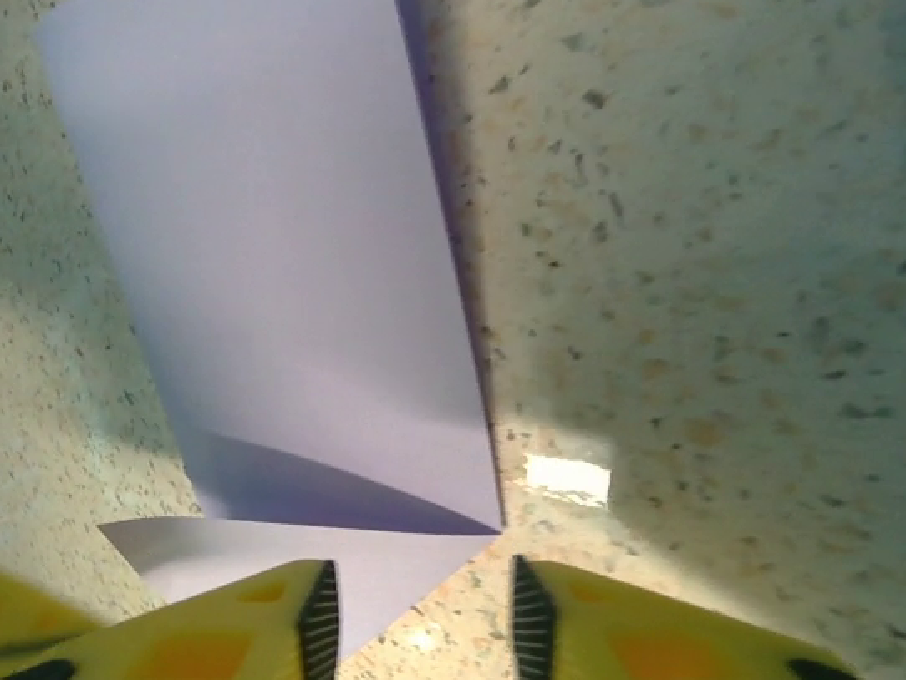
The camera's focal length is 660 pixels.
- how far ahead of the gripper tips is the paper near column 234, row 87 along its axis
Use mm.
= 58
- Distance and direction, both horizontal and vertical, from the gripper's aim to the paper? Use mm. Positive means right and up.
= (-35, 63)
